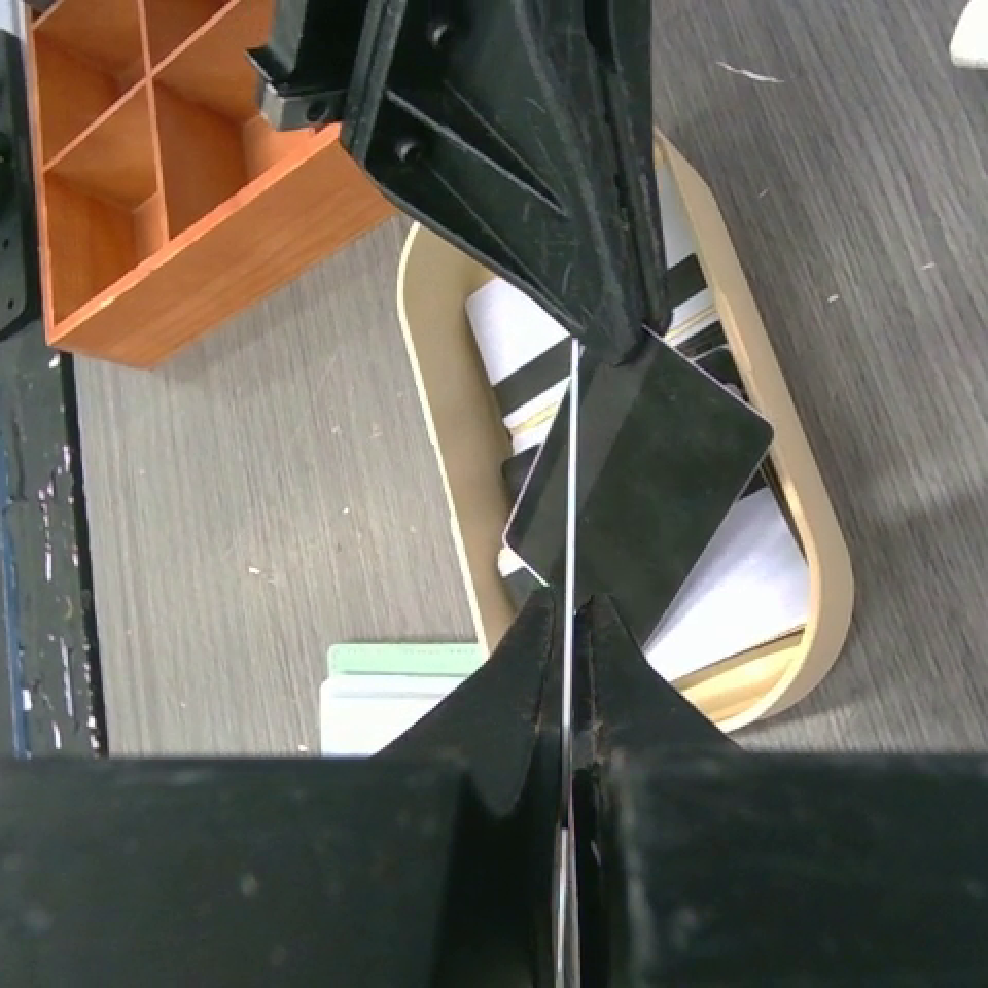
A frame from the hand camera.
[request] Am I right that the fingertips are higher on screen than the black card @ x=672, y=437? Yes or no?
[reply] no
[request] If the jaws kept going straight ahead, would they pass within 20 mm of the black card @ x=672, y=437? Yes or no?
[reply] no
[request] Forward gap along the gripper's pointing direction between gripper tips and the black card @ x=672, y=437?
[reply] roughly 7 cm
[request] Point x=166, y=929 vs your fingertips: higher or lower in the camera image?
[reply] lower
